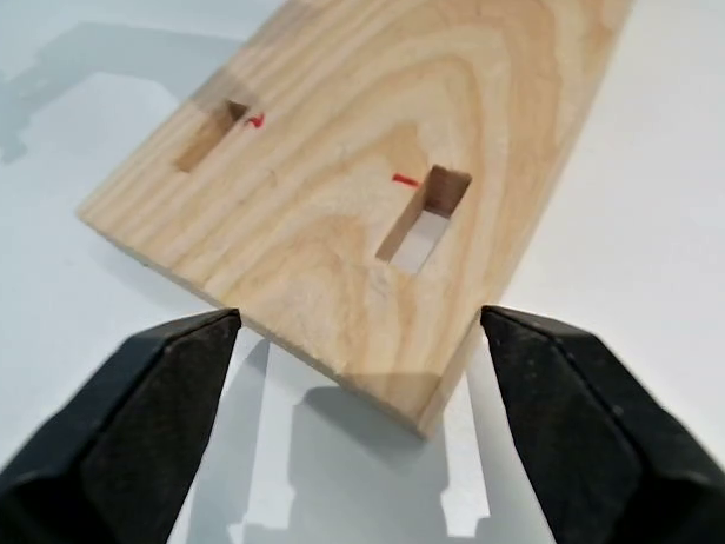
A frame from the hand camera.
[request] Range to pixel <26, 74> in centimetres?
[reply] 24.6 cm
[request] How far does the camera sit from pixel <565, 13> in centimetres?
[reply] 15.3 cm
[request] Work out how far pixel <346, 331> is from the camera's viewpoint. Answer in centimetres.
[reply] 10.1 cm
